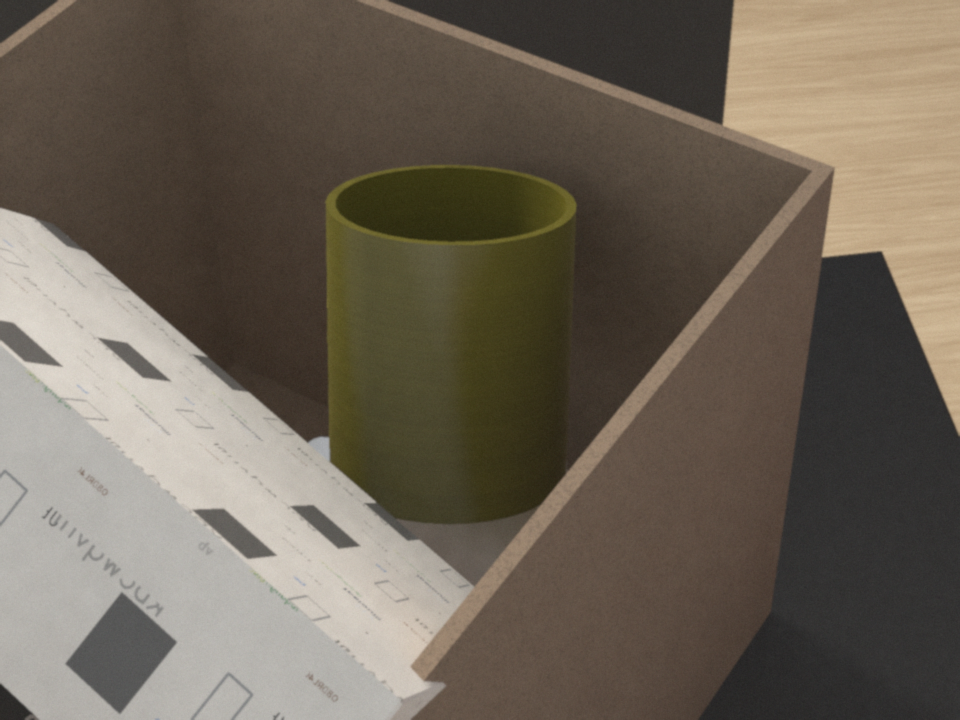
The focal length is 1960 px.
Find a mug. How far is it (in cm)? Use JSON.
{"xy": [450, 339], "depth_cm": 59.1}
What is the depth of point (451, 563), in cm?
66.9
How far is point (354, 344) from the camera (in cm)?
60.6
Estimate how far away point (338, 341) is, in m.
0.614
